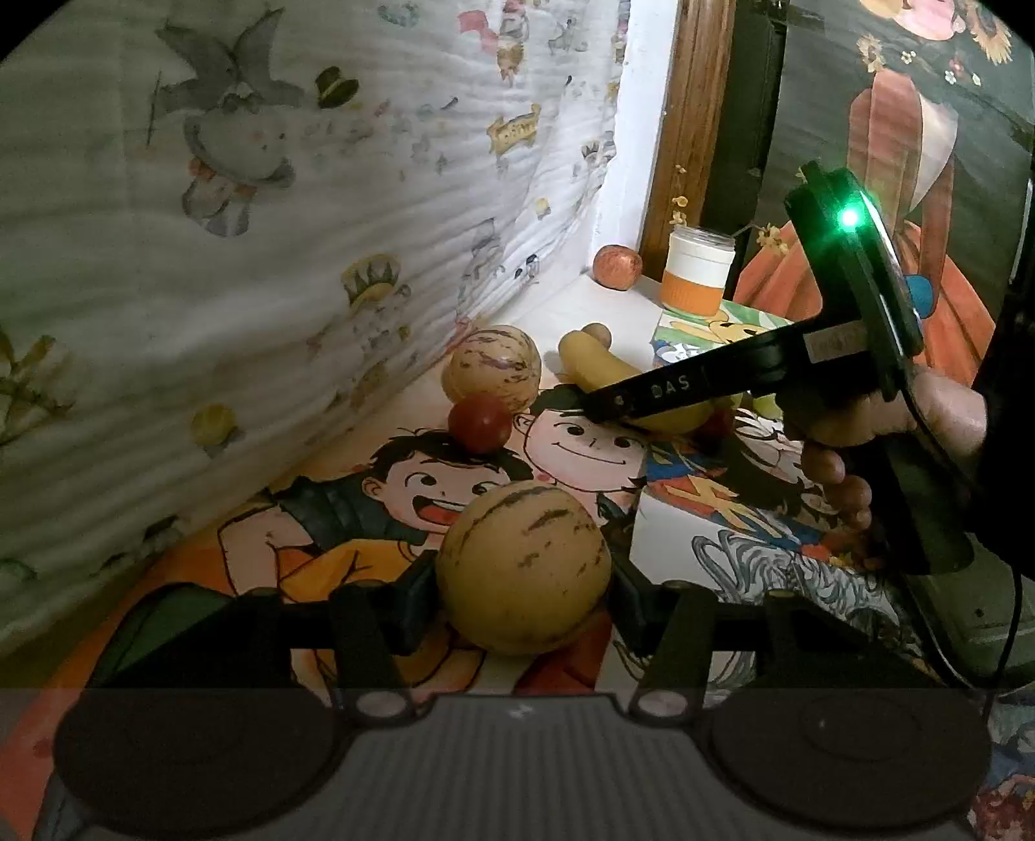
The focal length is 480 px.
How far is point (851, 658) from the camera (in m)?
0.061
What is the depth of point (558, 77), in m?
0.244
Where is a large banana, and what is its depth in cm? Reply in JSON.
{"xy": [590, 366], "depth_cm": 30.3}
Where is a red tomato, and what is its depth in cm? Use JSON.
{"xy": [479, 422], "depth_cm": 22.6}
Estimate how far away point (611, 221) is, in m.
0.612
